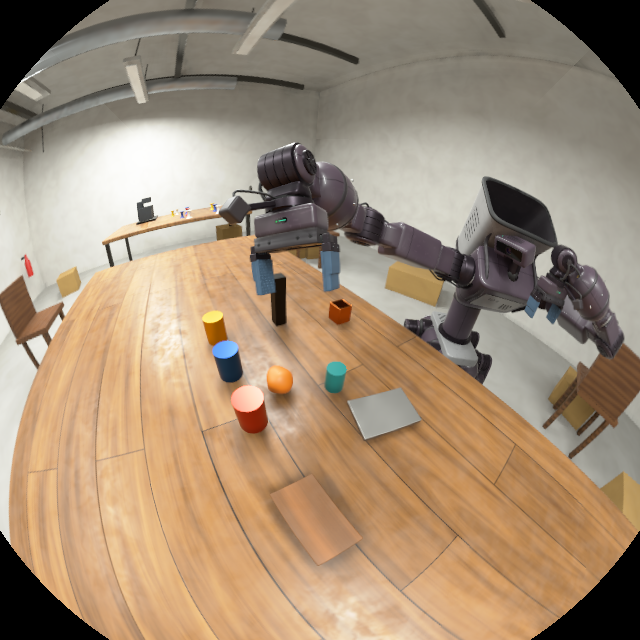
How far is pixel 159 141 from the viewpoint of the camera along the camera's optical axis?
9.685ft

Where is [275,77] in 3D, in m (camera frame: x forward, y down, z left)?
(3.068, -5.486, 1.007)

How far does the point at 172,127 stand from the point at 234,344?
220.11 inches

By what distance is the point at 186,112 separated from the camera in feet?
9.45

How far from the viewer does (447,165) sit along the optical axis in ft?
8.47

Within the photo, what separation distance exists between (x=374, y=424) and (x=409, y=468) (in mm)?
117

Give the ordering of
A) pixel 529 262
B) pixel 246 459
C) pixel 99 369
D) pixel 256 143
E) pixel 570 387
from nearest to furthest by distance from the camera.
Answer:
pixel 246 459
pixel 99 369
pixel 529 262
pixel 570 387
pixel 256 143

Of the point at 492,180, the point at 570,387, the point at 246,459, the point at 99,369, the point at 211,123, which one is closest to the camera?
the point at 246,459

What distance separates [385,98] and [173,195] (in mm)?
4790

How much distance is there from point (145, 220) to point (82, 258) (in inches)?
98.20

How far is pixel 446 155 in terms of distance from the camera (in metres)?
2.52

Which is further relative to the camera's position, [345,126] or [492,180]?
[345,126]

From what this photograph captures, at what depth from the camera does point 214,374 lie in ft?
1.70

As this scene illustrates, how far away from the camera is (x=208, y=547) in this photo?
7.92 inches

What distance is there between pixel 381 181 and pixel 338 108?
95.64 inches

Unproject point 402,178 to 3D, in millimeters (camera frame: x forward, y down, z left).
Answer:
(3353, -2487, -1450)

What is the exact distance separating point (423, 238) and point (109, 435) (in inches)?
38.00

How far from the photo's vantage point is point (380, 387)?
524 mm

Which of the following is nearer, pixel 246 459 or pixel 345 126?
pixel 246 459

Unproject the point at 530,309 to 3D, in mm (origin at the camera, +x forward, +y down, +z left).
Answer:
(439, -28, -568)

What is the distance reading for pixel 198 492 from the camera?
0.28 meters

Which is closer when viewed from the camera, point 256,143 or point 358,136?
point 358,136

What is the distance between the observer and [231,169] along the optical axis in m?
4.24
